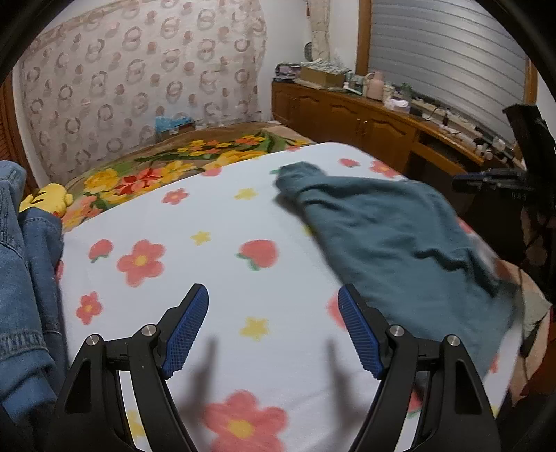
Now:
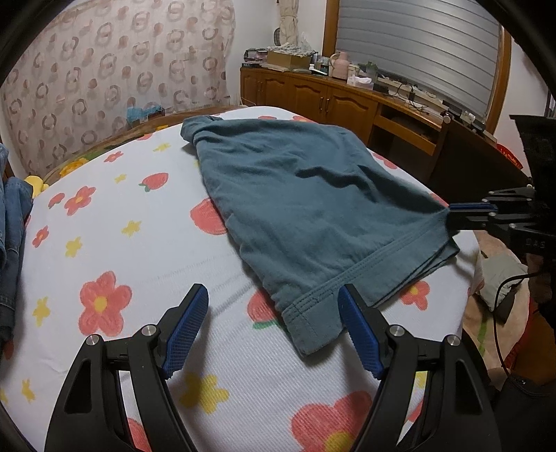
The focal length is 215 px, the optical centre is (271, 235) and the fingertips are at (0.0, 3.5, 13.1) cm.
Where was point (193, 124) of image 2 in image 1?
[294, 176]
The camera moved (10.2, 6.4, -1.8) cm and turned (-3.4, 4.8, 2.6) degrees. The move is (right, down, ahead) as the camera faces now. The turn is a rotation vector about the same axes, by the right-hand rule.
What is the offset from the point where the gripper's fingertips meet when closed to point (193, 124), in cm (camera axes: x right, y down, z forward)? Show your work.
Match in image 1: (294, 176)
Lens distortion: too large to triangulate
Estimated depth ≈ 23.6 cm
Right of the camera ≈ -10.0 cm
Down from the camera ≈ -14.2 cm
Offset = (right, down, depth) - fingertips = (-10.0, -14.2, 23.6) - (0.0, 3.5, 13.1) = (-10.0, -17.7, 10.5) cm
Between the fingers? no
